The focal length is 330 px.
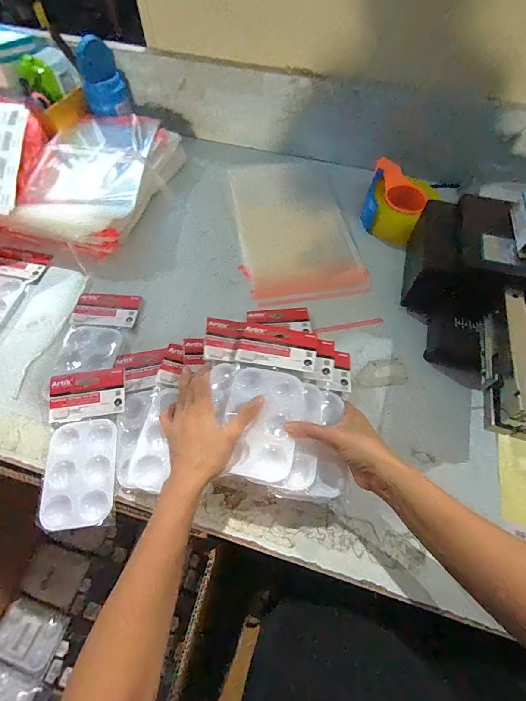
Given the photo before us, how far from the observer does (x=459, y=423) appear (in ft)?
1.485

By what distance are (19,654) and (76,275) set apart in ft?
2.362

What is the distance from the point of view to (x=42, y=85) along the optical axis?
0.646 m

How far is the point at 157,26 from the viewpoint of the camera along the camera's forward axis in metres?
0.637

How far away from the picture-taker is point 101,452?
417mm

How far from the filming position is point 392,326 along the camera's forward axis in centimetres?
52.9

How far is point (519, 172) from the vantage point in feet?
2.037

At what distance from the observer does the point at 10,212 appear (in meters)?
0.537

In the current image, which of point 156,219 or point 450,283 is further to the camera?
point 156,219

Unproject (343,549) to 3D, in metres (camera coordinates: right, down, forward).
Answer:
(0.093, 0.231, 0.383)

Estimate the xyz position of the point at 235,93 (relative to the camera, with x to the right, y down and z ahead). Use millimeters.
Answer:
(-58, -533, 687)

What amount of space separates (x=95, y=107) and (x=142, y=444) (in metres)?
0.746

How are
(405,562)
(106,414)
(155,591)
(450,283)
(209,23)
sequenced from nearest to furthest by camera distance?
(155,591) < (405,562) < (106,414) < (450,283) < (209,23)

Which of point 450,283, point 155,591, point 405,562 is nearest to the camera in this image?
point 155,591

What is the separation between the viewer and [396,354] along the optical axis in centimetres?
50.4

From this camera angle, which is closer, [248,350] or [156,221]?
[248,350]

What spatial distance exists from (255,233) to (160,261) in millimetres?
183

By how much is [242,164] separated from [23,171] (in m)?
0.421

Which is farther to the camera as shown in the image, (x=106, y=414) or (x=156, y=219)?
(x=156, y=219)

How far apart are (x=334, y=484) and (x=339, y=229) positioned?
18.56 inches

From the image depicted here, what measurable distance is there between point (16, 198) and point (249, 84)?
0.490 m

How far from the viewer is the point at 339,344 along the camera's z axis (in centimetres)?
51.5

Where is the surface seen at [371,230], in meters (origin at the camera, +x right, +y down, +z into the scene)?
(0.205, -0.227, 0.624)
